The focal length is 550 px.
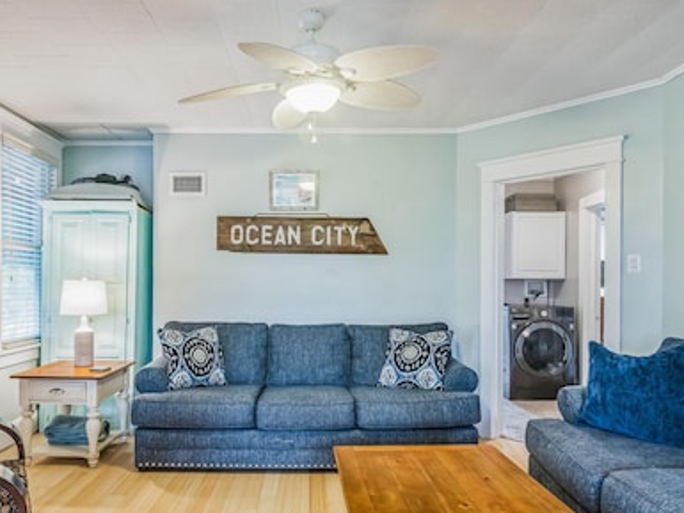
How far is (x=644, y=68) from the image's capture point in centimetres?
328

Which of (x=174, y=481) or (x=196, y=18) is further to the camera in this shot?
(x=174, y=481)

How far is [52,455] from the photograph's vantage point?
3.44m

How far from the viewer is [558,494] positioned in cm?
267

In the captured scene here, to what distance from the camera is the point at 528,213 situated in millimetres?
5904

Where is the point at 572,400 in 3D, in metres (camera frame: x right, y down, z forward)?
(1.20, 0.76, 2.91)

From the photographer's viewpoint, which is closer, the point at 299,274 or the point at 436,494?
the point at 436,494

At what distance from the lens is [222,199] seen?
438 centimetres

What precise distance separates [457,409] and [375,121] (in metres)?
2.16

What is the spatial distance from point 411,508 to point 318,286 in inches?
104

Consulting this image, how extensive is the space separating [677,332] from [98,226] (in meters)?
3.88

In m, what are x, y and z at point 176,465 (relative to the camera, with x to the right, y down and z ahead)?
(-1.04, 1.32, 3.34)

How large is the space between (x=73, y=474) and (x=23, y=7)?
2617 mm

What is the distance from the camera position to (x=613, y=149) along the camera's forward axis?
3.65 meters

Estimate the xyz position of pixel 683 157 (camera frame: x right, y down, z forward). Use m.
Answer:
(1.94, -0.56, 3.27)

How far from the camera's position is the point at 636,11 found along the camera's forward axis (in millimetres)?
2611

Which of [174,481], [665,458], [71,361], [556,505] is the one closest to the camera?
[556,505]

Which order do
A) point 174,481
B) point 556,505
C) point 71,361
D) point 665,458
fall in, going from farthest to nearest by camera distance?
point 71,361 → point 174,481 → point 665,458 → point 556,505

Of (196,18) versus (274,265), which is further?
(274,265)

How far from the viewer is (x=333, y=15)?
8.29 feet

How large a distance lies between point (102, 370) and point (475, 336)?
2.73 meters

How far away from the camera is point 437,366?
12.5 ft

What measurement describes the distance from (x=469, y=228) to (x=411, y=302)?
2.44 feet
